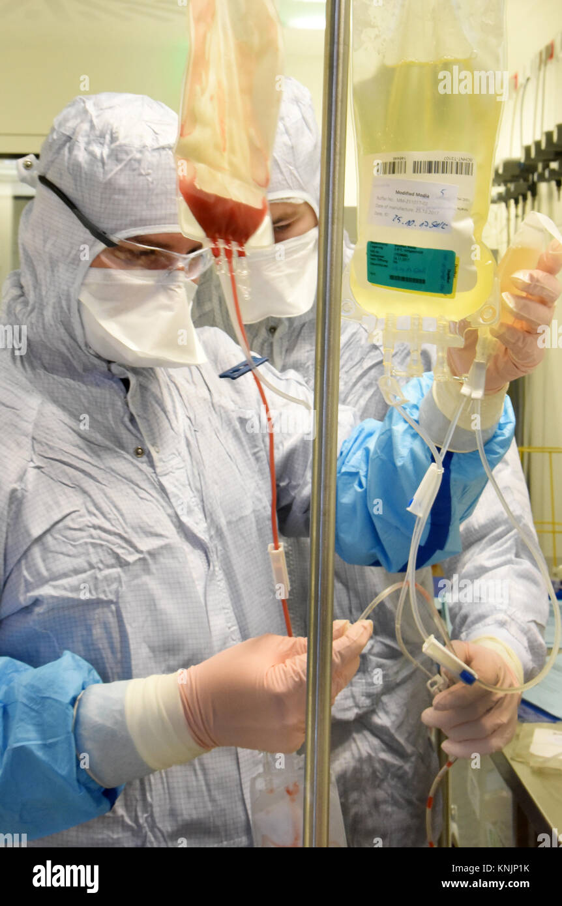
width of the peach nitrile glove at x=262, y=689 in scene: 0.095 m
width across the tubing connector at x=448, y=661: 0.012 m
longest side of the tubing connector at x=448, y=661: 0.050 m
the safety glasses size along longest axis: 0.168 m
